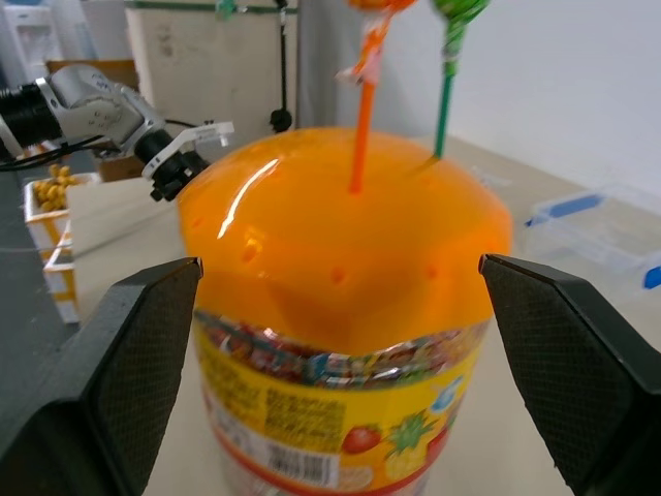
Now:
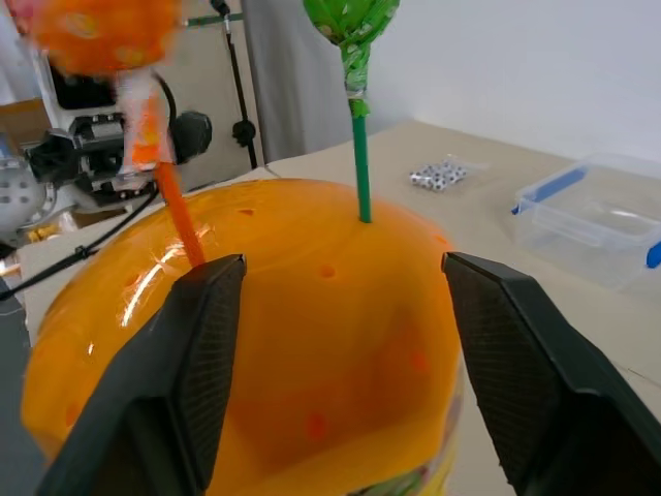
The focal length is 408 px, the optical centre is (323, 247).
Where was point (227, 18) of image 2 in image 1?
[284, 10]
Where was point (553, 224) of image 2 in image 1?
[562, 237]
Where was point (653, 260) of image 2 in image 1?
[651, 282]
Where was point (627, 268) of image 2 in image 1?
[625, 286]
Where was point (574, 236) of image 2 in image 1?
[581, 250]
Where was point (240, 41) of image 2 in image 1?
[291, 34]
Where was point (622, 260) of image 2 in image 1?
[621, 278]
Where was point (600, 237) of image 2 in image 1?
[604, 254]
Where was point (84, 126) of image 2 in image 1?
moved
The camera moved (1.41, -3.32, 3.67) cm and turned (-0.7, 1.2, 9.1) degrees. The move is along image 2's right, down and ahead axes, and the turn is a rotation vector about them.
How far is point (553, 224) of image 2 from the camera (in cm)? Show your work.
Match in image 1: (562, 237)
Lens distortion: small
Without the rotation = (562, 237) rotated by (0.7, -1.2, -9.1) degrees = (546, 196)
Shift in y = 196 - 224 = -28 px
Pixels from centre = 196 - 247 = -51 px
Depth = (focal length * move down - pixels from centre * move ahead) / shift = (408 * (-3.32) - (-51) * 3.67) / (-28) = (-1354.56 - (-187.17)) / (-28) = -1167.39 / (-28) = 41.7 cm
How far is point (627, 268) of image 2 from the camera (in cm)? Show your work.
Match in image 1: (625, 286)
Lens distortion: small
Without the rotation = (625, 286) rotated by (0.7, -1.2, -9.1) degrees = (614, 234)
Shift in y = 234 - 268 = -34 px
Pixels from centre = 234 - 247 = -13 px
Depth = (focal length * move down - pixels from centre * move ahead) / shift = (408 * (-3.32) - (-13) * 3.67) / (-34) = (-1354.56 - (-47.71)) / (-34) = -1306.85 / (-34) = 38.4 cm
